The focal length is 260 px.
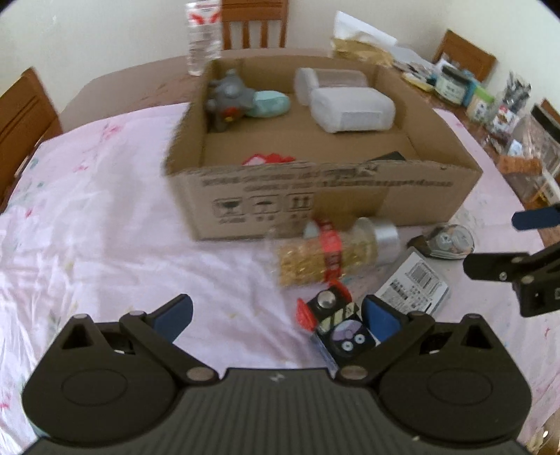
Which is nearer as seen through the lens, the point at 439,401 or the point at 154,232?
the point at 439,401

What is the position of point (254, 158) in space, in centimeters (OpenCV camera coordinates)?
(-1.8, -6.2, 20.5)

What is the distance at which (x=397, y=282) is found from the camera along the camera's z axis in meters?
0.184

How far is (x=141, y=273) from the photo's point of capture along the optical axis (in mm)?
186

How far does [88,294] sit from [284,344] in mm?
162

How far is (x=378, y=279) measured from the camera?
0.194 metres

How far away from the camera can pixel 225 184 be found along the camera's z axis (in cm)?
15.4

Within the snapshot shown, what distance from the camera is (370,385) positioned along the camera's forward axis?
0.056m

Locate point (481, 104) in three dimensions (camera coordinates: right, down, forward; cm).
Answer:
(42.1, -26.9, 36.2)

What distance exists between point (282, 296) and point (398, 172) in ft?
0.392

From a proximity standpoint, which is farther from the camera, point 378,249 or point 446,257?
point 446,257

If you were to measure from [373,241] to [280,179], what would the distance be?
0.075 metres

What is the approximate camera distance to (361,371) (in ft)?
0.197

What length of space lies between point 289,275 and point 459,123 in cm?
46.0

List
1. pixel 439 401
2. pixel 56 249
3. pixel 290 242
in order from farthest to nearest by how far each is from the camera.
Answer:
pixel 56 249, pixel 290 242, pixel 439 401

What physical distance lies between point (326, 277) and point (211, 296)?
83 millimetres

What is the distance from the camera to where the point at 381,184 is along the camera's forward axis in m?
0.169

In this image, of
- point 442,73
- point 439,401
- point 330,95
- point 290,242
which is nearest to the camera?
point 439,401

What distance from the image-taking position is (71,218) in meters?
0.209

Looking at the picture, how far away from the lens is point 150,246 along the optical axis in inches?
7.85

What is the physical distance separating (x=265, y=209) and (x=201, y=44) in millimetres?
379

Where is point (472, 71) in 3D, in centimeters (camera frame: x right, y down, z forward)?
(96.1, -80.5, 81.2)

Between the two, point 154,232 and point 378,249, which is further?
point 154,232
